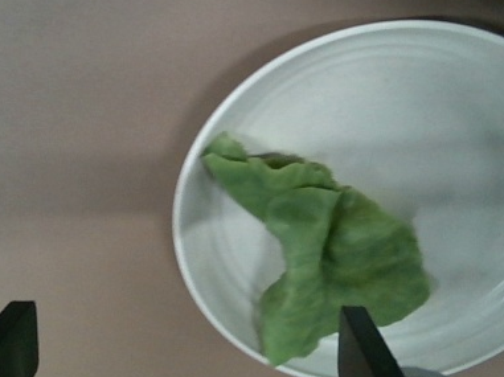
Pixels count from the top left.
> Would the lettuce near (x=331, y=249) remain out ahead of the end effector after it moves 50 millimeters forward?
Yes
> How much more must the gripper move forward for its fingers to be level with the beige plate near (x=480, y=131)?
8.1 centimeters.
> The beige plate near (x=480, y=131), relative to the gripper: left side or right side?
Right for the beige plate near (x=480, y=131).
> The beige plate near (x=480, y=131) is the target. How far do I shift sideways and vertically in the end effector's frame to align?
The gripper should go 13.2 centimeters right and 5.8 centimeters up.
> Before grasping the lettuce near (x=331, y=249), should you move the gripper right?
Yes
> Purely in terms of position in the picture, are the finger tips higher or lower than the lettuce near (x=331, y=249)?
In the picture, the finger tips appear lower than the lettuce near (x=331, y=249).
